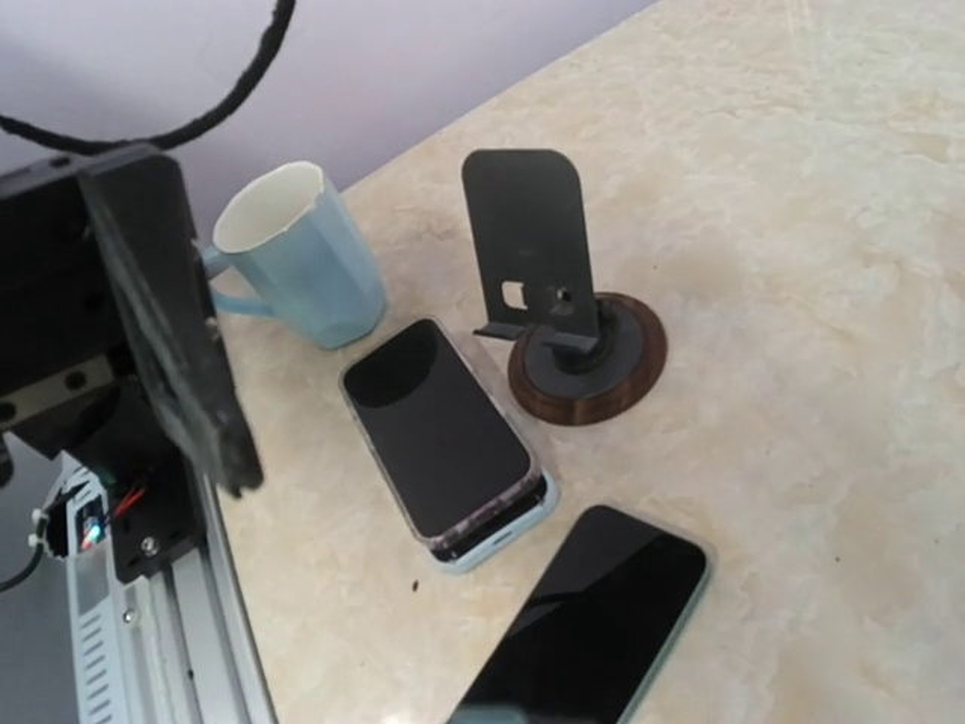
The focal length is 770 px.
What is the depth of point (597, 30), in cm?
72.9
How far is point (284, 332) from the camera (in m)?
0.572
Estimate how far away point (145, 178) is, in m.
0.155
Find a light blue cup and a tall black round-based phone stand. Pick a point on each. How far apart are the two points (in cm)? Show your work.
Light blue cup: at (287, 233), depth ≈ 44.5 cm
Tall black round-based phone stand: at (584, 340), depth ≈ 37.7 cm
Offset across the image ≈ 17.8 cm
Depth offset = 44.5 − 37.7 = 6.8 cm
Total distance = √(offset across the image² + depth offset²) = √(17.8² + 6.8²) = 19.1 cm
